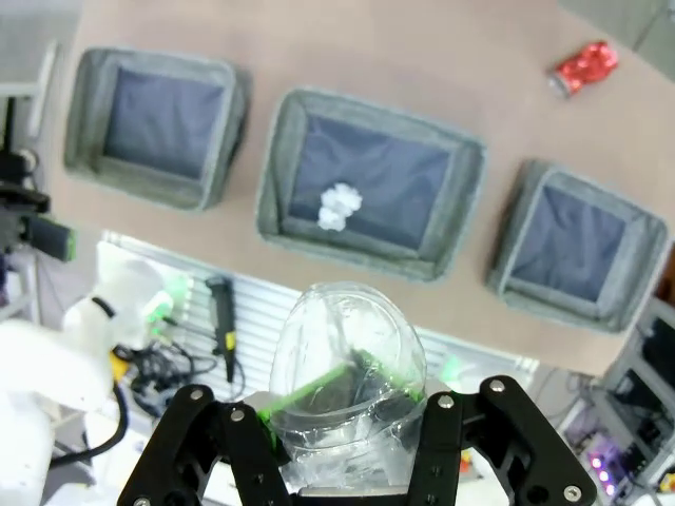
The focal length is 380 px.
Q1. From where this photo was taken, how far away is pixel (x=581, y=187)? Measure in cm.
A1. The depth is 52.4cm.

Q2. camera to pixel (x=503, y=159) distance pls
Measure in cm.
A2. It's 54.3cm away.

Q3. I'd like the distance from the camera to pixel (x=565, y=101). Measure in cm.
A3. 50.0cm or so.

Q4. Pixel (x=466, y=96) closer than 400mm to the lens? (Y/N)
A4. N.

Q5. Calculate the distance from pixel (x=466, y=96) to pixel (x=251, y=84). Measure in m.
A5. Approximately 0.323m.

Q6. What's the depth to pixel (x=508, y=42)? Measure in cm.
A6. I'd say 48.1cm.

